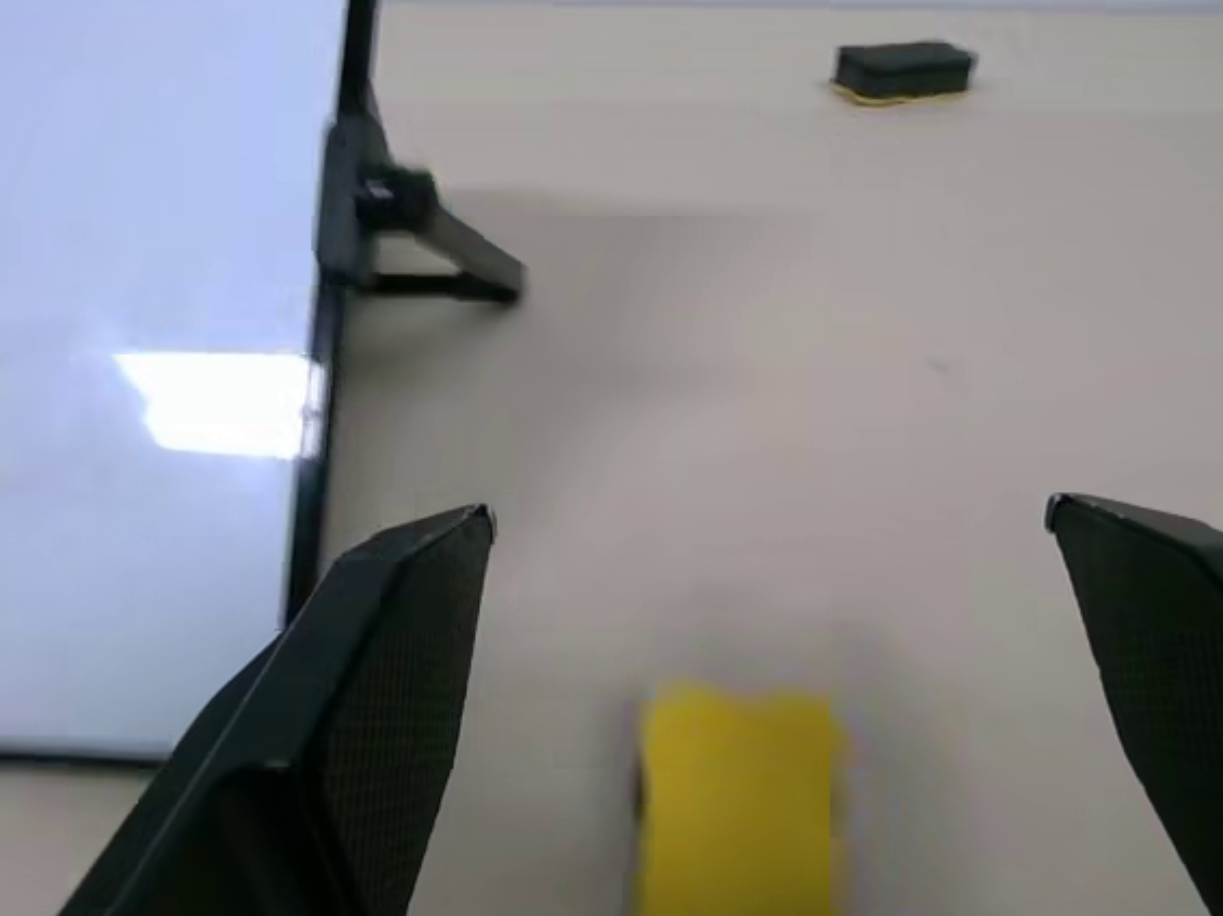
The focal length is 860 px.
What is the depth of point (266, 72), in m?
0.180
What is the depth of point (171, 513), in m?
0.169
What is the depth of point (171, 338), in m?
0.172
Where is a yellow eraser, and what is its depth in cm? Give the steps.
Location: (740, 819)
Opposite edges: (636, 824), (835, 836)
Span in the image = sqrt((835 - 636)**2 + (836 - 824)**2) = 199 px
True span ~ 3.2 cm
Distance from the camera = focal length * true span / span in the image = 860 * 3.2 / 199 = 13.8 cm
